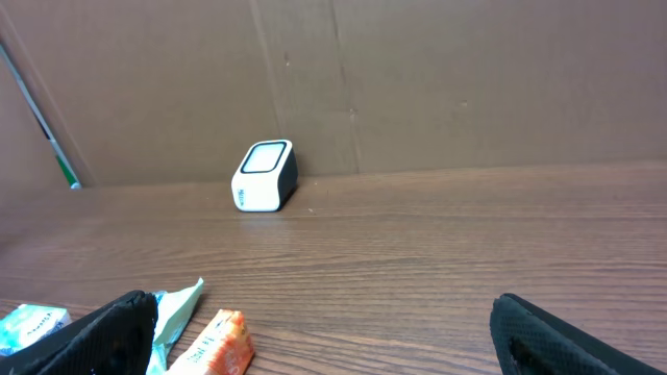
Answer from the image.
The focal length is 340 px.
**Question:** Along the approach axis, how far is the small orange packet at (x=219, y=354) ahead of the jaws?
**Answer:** Approximately 11.4 centimeters.

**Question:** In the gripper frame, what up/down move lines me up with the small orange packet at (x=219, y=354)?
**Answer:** 16.1 centimeters down.

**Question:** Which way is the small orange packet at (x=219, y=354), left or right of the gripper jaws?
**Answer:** Left.

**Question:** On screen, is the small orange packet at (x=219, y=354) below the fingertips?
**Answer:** Yes.

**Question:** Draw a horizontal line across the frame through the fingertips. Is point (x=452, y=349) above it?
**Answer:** No.

